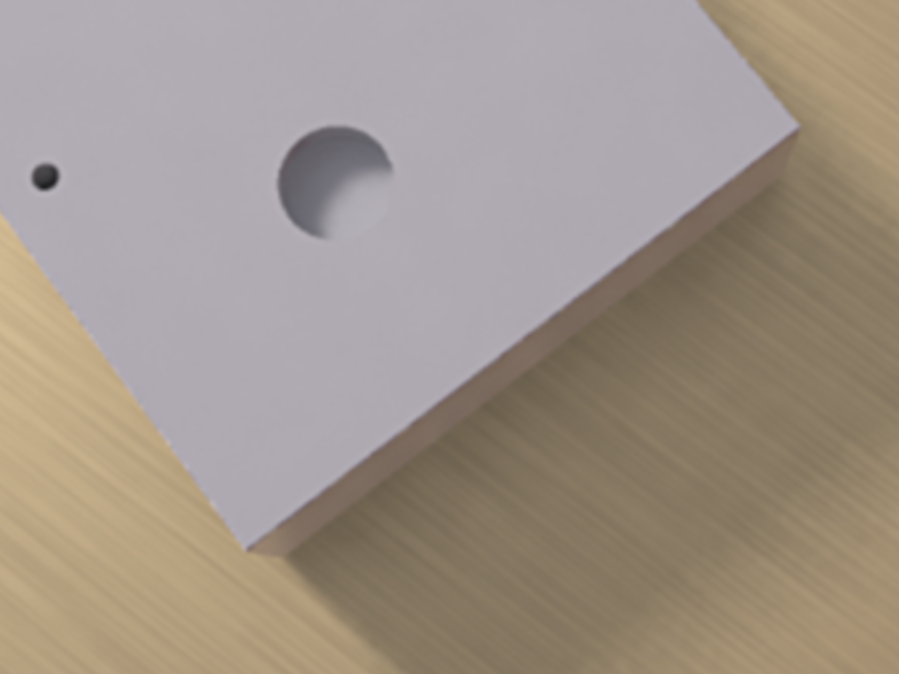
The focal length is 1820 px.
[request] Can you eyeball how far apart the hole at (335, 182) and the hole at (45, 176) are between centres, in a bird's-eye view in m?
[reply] 0.062
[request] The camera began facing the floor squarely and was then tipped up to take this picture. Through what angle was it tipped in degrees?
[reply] 10
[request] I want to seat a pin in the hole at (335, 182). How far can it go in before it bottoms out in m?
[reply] 0.008
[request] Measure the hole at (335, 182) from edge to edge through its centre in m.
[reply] 0.025
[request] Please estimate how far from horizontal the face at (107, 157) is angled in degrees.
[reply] 0
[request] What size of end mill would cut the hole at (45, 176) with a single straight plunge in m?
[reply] 0.006
